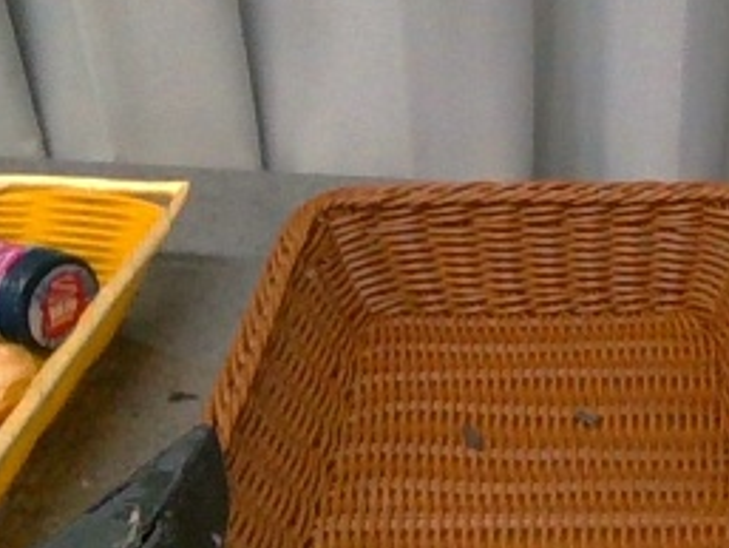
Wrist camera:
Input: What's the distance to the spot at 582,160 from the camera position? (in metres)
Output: 0.701 metres
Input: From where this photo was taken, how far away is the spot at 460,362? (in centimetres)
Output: 54.0 centimetres
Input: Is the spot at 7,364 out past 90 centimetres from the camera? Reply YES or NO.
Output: NO
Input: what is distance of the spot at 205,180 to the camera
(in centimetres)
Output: 74.9 centimetres
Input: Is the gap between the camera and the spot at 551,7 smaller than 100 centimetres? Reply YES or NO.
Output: YES
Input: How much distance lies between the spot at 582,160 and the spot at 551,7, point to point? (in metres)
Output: 0.102 metres
